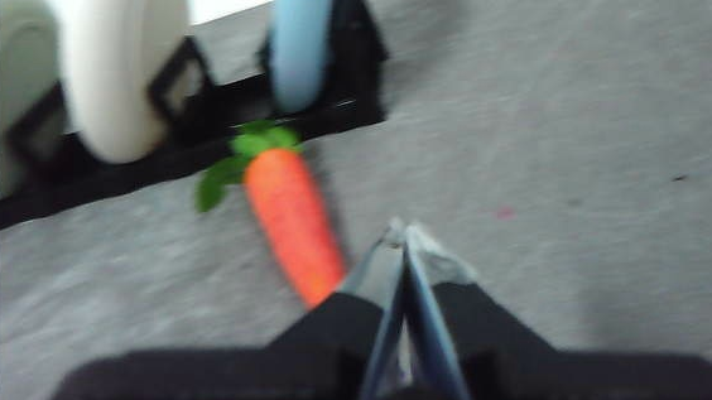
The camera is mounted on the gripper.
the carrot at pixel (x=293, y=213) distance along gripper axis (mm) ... 166
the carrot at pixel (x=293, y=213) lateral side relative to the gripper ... left
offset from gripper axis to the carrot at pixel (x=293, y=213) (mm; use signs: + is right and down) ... -63, 88
